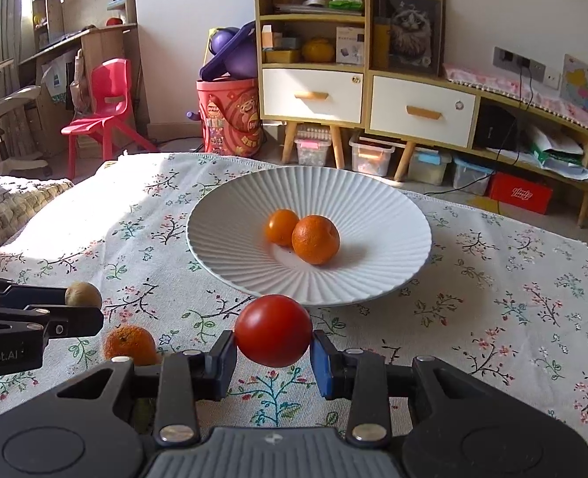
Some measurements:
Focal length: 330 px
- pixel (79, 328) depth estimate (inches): 5.6
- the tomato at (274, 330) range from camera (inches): 4.9
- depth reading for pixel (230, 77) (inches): 47.4
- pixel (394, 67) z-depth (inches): 42.2
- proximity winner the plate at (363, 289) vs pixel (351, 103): plate at (363, 289)
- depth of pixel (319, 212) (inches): 13.0
